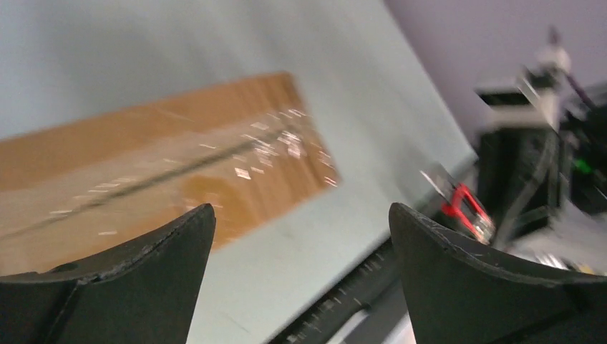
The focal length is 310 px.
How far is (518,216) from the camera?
28.9 centimetres

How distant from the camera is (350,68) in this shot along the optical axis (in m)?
0.66

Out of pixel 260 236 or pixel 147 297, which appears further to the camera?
pixel 260 236

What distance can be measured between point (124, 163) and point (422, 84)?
0.71 metres

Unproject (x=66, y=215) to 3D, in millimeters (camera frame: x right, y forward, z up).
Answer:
(-161, 204, -29)

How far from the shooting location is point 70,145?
21.9cm

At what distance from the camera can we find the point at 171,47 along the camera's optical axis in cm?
49.7

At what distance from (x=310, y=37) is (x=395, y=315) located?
0.56m

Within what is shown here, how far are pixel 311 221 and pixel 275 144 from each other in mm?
258

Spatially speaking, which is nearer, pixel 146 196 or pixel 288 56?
pixel 146 196

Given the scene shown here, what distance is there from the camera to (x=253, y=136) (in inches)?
11.13

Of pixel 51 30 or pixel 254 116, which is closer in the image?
pixel 254 116

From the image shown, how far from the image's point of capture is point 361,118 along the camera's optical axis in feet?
2.09

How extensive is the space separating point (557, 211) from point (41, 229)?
42.2 centimetres

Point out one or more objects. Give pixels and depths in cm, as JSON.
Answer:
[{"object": "box", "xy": [144, 165], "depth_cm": 23.5}]

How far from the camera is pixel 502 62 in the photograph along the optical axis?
692mm

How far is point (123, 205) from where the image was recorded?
222 mm

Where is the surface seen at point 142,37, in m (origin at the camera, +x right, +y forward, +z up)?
(-0.258, 0.480, 0.213)
